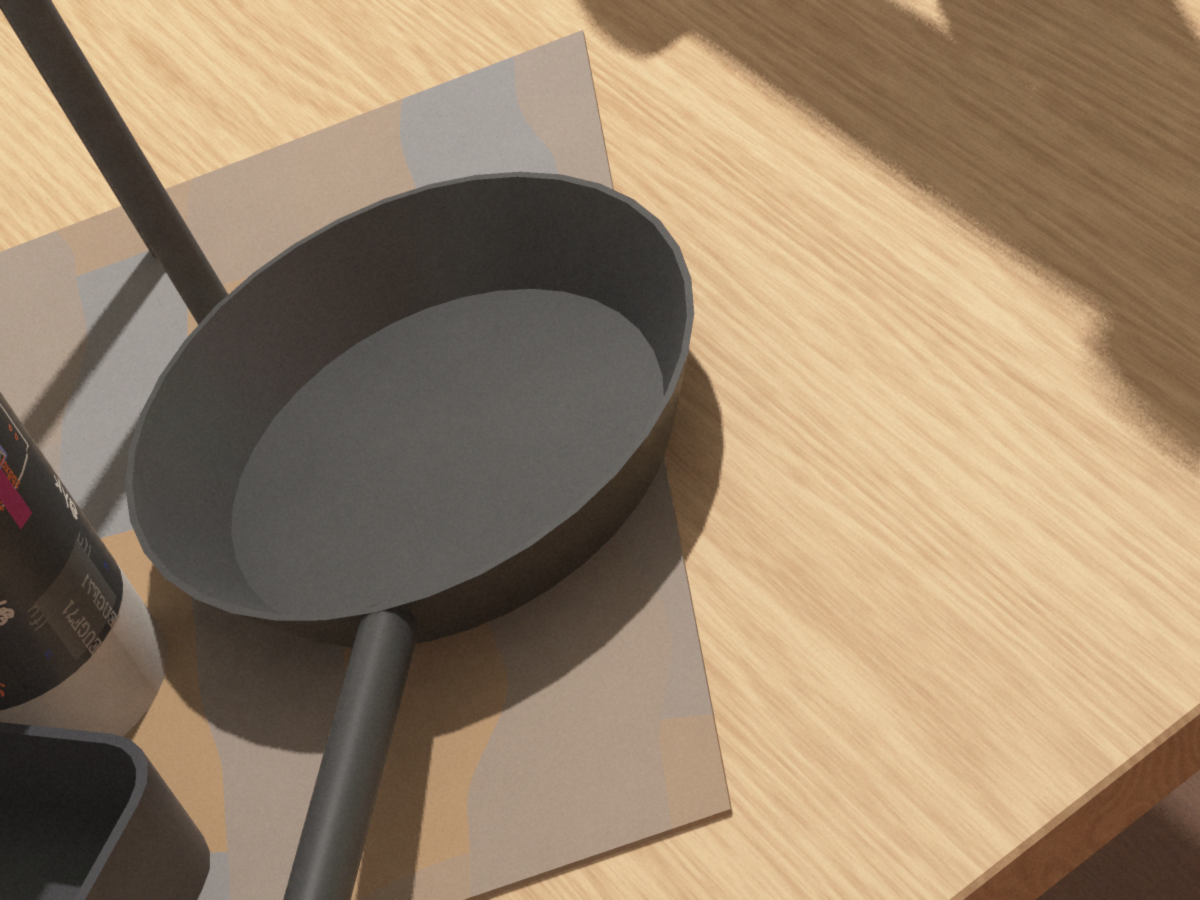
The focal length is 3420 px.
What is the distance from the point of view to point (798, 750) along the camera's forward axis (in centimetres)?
119.2

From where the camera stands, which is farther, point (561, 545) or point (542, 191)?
point (542, 191)

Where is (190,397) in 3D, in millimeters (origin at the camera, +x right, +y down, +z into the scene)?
(-167, -21, 1395)

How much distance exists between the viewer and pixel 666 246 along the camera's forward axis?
4.381 feet

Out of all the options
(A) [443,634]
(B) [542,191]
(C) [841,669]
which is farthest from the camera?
(B) [542,191]

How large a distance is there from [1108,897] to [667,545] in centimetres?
91.6

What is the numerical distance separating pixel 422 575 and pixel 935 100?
11.78 inches

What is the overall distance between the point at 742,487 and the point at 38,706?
0.279 m

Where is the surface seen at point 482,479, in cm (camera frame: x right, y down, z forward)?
(-4.6, 1.2, 134.0)

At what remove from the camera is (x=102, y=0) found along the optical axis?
1.705 meters

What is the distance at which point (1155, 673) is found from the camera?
3.797 ft

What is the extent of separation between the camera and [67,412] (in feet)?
4.840

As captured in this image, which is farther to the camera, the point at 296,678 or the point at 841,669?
the point at 296,678

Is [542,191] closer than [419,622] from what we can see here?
No

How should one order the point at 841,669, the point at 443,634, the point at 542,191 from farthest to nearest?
the point at 542,191 → the point at 443,634 → the point at 841,669

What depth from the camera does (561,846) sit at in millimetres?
1197

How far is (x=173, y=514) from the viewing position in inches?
53.33

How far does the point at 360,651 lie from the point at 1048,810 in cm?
25.9

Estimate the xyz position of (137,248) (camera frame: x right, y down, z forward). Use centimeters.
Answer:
(-20.9, -9.1, 154.1)

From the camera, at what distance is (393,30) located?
1.593 metres

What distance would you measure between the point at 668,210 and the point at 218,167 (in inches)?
9.82

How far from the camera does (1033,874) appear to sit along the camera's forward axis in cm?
113.6

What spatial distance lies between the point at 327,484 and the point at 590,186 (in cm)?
16.0
